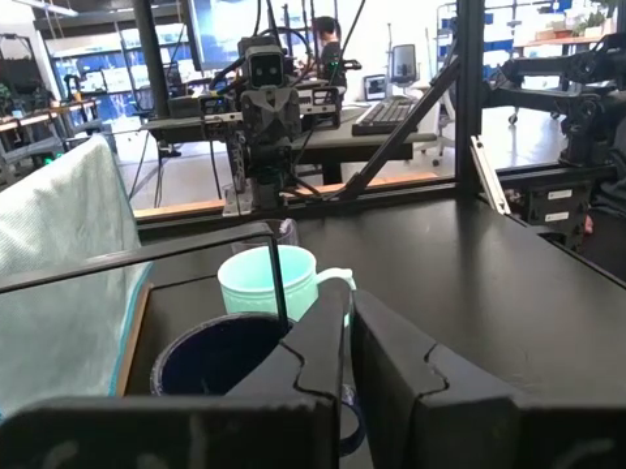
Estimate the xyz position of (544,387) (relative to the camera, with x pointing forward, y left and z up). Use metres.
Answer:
(0.330, -0.182, -0.120)

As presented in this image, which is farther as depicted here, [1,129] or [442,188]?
[1,129]

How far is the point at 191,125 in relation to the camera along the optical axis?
1.109 m

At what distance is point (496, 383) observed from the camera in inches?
2.41

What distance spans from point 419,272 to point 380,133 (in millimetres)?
581

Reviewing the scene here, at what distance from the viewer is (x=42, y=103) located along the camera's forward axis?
413.3 cm

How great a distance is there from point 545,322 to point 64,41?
5042 millimetres

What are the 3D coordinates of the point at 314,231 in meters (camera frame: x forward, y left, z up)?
(0.672, -0.003, 0.005)

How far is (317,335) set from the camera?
7.8 cm

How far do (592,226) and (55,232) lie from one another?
39.68 inches

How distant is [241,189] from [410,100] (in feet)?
2.379

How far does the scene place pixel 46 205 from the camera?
0.259m

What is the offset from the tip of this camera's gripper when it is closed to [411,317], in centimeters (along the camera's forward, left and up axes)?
(32.4, -9.2, -6.5)

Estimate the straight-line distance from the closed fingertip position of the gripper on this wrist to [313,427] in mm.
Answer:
75

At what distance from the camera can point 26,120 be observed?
387.2cm

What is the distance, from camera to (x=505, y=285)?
46.8cm

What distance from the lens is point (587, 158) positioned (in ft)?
2.589

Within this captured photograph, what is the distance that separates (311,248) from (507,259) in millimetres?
261

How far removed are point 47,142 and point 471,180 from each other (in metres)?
4.542

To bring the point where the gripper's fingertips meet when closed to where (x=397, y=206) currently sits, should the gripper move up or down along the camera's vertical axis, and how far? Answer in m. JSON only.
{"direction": "up", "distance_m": 0.069}

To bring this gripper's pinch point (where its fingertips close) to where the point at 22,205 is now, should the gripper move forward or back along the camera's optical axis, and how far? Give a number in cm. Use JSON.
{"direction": "forward", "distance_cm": 12.8}

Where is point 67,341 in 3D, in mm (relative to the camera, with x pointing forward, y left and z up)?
(250, 148, -65)

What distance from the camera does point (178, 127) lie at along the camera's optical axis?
1.112 m

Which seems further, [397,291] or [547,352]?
[397,291]

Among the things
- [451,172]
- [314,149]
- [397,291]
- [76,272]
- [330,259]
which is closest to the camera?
[76,272]

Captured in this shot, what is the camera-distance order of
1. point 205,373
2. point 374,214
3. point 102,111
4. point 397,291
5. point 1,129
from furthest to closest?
point 102,111 → point 1,129 → point 374,214 → point 397,291 → point 205,373

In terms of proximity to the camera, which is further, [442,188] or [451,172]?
[451,172]
